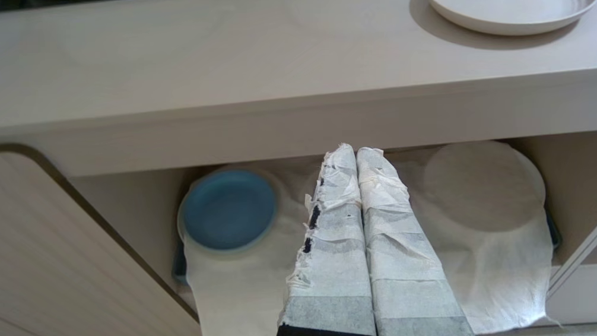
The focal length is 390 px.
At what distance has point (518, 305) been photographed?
0.756 meters

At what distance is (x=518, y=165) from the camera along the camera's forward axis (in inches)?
31.99

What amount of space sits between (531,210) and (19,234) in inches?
35.44

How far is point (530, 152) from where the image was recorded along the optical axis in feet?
2.759

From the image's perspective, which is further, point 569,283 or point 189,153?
point 569,283

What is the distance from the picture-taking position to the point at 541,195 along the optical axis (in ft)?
2.499

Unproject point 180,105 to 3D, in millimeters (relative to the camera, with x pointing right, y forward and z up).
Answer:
(-125, 421, 66)

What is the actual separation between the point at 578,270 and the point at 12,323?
1236 mm

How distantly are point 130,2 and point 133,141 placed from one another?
0.875 ft

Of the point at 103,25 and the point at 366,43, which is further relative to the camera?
the point at 103,25

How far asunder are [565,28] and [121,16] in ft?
1.899

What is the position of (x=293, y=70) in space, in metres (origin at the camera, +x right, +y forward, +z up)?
(-0.005, 0.435, 0.108)

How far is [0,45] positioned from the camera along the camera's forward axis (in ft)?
1.853

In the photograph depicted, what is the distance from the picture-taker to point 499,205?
2.507 feet

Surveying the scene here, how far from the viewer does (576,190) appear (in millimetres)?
677

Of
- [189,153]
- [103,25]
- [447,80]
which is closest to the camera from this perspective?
[447,80]

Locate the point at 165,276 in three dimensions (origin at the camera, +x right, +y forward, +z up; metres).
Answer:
(-0.260, 0.763, -0.214)

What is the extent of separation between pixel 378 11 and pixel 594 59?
25.1 centimetres

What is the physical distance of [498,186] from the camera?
0.789 metres

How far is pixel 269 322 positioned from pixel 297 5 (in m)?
0.587

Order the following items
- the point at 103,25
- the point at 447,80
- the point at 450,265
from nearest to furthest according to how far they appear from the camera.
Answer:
the point at 447,80 → the point at 103,25 → the point at 450,265

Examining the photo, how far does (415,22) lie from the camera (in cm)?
47.3

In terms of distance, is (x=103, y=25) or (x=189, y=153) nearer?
(x=189, y=153)
